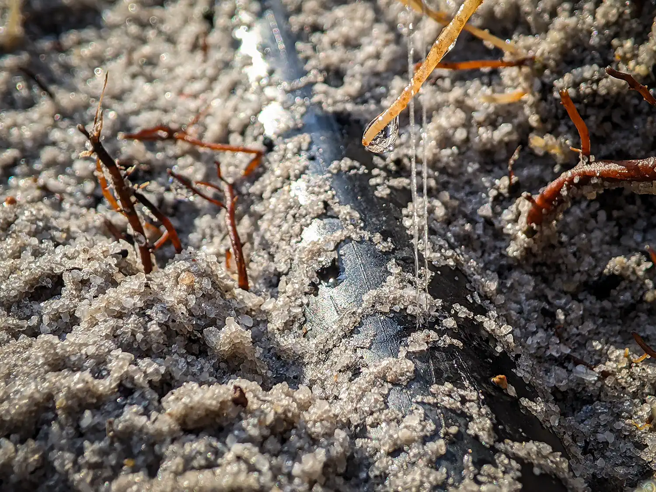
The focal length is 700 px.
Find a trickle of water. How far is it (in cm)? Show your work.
Location: (413, 176)
Edge pixels: (410, 24), (418, 326)
Apparent size = √((418 − 410)² + (326 − 24)²) = 302 px
Real size ≈ 3.5 cm
Distance = focal length × real size ÷ apparent size = 700 × 3.5 ÷ 302 = 8.1 cm
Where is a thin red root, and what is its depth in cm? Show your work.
Location: (480, 64)
Edge pixels: (414, 67), (534, 59)
Apparent size = √((534 − 414)² + (67 − 59)²) = 120 px
Real size ≈ 1.6 cm
Distance = focal length × real size ÷ apparent size = 700 × 1.6 ÷ 120 = 9.3 cm
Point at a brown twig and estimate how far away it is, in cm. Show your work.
Location: (116, 184)
Edge pixels: (105, 76), (150, 271)
Apparent size = √((150 − 105)² + (271 − 76)²) = 200 px
Real size ≈ 2.3 cm
Distance = focal length × real size ÷ apparent size = 700 × 2.3 ÷ 200 = 8.0 cm
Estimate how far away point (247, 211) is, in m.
0.093
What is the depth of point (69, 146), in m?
0.111
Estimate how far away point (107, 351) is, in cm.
6.5
